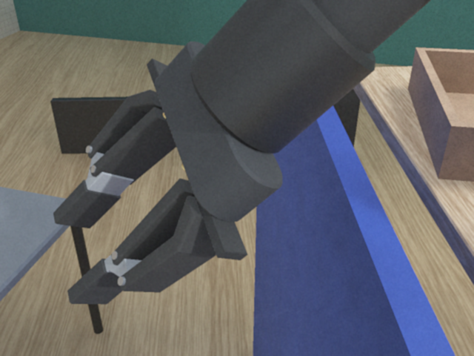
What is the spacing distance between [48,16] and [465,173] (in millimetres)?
4043

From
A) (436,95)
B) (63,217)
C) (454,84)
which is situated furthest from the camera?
(454,84)

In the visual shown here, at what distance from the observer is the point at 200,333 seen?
1.503m

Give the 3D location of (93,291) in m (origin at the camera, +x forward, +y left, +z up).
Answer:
(0.281, 0.080, -0.063)

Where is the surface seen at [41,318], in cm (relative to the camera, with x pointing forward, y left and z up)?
(155.2, 60.3, -43.4)

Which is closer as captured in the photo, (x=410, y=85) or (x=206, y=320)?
(x=410, y=85)

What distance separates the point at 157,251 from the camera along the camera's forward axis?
0.242 m

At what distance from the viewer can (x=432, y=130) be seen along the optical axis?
69.2 centimetres

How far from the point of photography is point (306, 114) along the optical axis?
0.218 metres

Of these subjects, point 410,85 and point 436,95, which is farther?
point 410,85

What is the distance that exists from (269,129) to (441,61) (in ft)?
2.389

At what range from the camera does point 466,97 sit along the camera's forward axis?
853mm

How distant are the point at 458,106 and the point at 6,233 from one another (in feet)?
3.276

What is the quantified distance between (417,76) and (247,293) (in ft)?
3.340

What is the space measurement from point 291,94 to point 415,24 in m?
3.425

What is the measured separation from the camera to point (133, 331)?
1508mm

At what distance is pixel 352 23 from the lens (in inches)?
7.71

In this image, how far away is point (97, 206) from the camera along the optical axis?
1.025 feet

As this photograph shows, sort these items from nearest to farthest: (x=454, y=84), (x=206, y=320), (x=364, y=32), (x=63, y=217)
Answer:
(x=364, y=32) → (x=63, y=217) → (x=454, y=84) → (x=206, y=320)

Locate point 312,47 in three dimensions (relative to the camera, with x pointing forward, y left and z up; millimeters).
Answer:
(195, -30, 51)

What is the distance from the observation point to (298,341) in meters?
0.559

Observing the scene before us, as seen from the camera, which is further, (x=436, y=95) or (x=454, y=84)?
(x=454, y=84)

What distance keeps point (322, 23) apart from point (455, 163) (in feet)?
1.633
